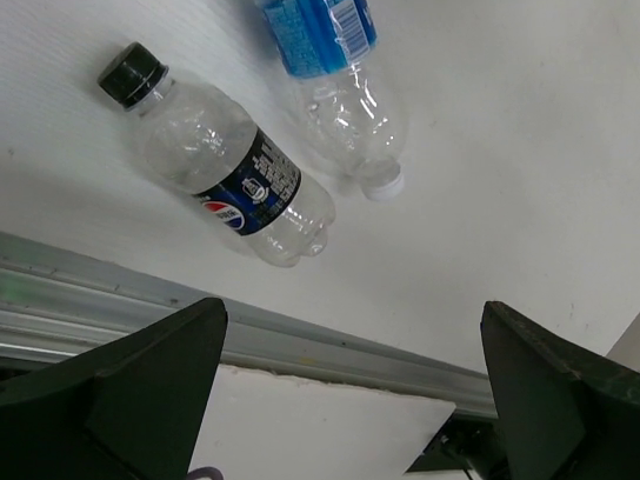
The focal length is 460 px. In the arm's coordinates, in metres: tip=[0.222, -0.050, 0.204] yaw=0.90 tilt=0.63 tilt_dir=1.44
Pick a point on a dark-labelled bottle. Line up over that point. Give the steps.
Dark-labelled bottle: pixel (218, 159)
Going straight down, the gripper lands at: (220, 167)
Error right in the image ~ 0.000 m
Error up in the image ~ 0.005 m
Image right, in the arm's axes = (cos(yaw), sin(yaw)) = (cos(0.90), sin(0.90)) = (0.622, 0.783)
Image up, in the arm's axes = (-sin(yaw), cos(yaw)) = (-0.783, 0.622)
Move = error right * image right + error up * image up = 0.000 * (0.622, 0.783) + 0.005 * (-0.783, 0.622) = (-0.004, 0.003) m
Target = tip + move = (0.222, -0.050) + (-0.004, 0.003) = (0.218, -0.047) m
Length of the move = sqrt((-0.004)**2 + 0.003**2) = 0.005 m
Lined up to begin with (within 0.02 m)? 0.005 < 0.02, so yes
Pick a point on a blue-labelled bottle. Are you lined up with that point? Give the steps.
Blue-labelled bottle: pixel (330, 53)
Going straight down, the gripper lands at: (220, 167)
Error right in the image ~ 0.066 m
Error up in the image ~ 0.054 m
Image right, in the arm's axes = (cos(yaw), sin(yaw)) = (cos(0.90), sin(0.90)) = (0.622, 0.783)
Image up, in the arm's axes = (-sin(yaw), cos(yaw)) = (-0.783, 0.622)
Move = error right * image right + error up * image up = 0.066 * (0.622, 0.783) + 0.054 * (-0.783, 0.622) = (-0.001, 0.085) m
Target = tip + move = (0.222, -0.050) + (-0.001, 0.085) = (0.221, 0.035) m
Length of the move = sqrt((-0.001)**2 + 0.085**2) = 0.085 m
Lined up (within 0.02 m)? 0.085 >= 0.02, so no
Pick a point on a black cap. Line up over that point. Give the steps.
Black cap: pixel (131, 74)
Going straight down, the gripper lands at: (220, 167)
Error right in the image ~ -0.031 m
Error up in the image ~ 0.050 m
Image right, in the arm's axes = (cos(yaw), sin(yaw)) = (cos(0.90), sin(0.90)) = (0.622, 0.783)
Image up, in the arm's axes = (-sin(yaw), cos(yaw)) = (-0.783, 0.622)
Move = error right * image right + error up * image up = -0.031 * (0.622, 0.783) + 0.050 * (-0.783, 0.622) = (-0.058, 0.007) m
Target = tip + move = (0.222, -0.050) + (-0.058, 0.007) = (0.164, -0.043) m
Length of the move = sqrt((-0.058)**2 + 0.007**2) = 0.058 m
Lined up to begin with (within 0.02 m)? 0.058 >= 0.02, so no
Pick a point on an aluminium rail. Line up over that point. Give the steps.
Aluminium rail: pixel (294, 335)
Going straight down, the gripper lands at: (220, 167)
Error right in the image ~ 0.049 m
Error up in the image ~ -0.189 m
Image right, in the arm's axes = (cos(yaw), sin(yaw)) = (cos(0.90), sin(0.90)) = (0.622, 0.783)
Image up, in the arm's axes = (-sin(yaw), cos(yaw)) = (-0.783, 0.622)
Move = error right * image right + error up * image up = 0.049 * (0.622, 0.783) + (-0.189) * (-0.783, 0.622) = (0.178, -0.079) m
Target = tip + move = (0.222, -0.050) + (0.178, -0.079) = (0.400, -0.129) m
Length of the move = sqrt(0.178**2 + (-0.079)**2) = 0.195 m
Lined up to begin with (within 0.02 m)? 0.195 >= 0.02, so no
